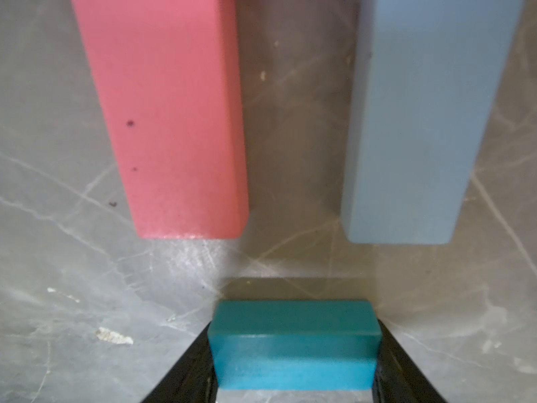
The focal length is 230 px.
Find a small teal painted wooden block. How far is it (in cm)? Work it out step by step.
Pixel: (282, 345)
Edge pixels: (210, 345), (379, 345)
Apparent size = 379 - 210 = 169 px
Real size: about 5.8 cm
Distance from the camera = focal length * real size / apparent size = 230 * 5.8 / 169 = 7.9 cm
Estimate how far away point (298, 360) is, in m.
0.080
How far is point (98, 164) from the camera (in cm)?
7.0
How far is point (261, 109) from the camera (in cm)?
6.4
